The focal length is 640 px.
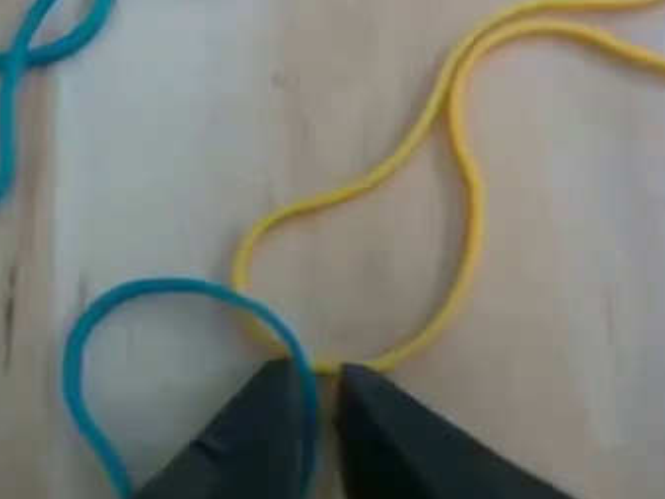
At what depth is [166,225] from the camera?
10.3cm

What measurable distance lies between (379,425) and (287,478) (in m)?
0.015

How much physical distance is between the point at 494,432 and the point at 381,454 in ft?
0.096

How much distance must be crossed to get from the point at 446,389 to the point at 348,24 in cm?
6.4

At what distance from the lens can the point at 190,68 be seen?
110 millimetres

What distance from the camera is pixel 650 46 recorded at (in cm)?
12.4

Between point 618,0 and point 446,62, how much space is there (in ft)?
0.116

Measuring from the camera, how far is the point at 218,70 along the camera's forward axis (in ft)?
0.363

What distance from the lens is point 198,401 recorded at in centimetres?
9.6

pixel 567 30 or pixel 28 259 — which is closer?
pixel 28 259

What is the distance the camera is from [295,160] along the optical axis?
10.8 centimetres

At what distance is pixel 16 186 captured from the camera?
102mm

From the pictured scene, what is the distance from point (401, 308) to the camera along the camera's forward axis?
0.102 meters

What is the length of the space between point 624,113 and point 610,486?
0.211 feet

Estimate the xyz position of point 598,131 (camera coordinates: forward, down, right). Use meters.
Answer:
(0.120, -0.021, 0.046)

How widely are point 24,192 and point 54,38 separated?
0.028m

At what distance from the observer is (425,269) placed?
0.341ft

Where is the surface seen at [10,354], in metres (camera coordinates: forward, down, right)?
(0.095, 0.016, -0.050)

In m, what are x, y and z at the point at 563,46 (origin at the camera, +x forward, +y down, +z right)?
(0.123, -0.037, 0.041)

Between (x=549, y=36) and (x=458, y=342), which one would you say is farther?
(x=549, y=36)

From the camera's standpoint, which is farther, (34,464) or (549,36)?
(549,36)
